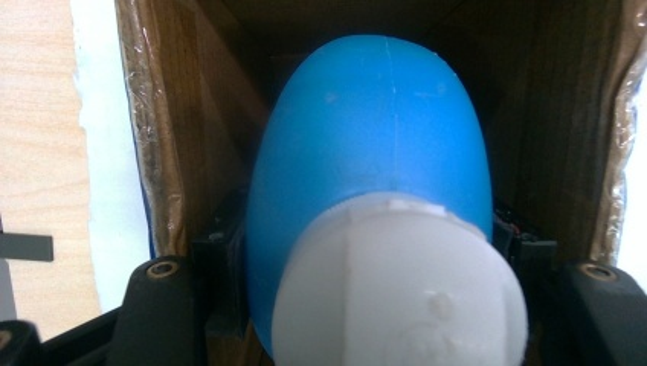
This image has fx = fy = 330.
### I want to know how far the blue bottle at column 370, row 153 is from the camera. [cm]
6 centimeters

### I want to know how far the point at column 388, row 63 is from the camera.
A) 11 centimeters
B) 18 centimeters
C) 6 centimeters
C) 6 centimeters

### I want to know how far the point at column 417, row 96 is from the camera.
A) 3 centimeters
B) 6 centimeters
B) 6 centimeters

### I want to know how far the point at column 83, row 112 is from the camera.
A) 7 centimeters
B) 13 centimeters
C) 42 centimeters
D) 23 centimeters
D) 23 centimeters

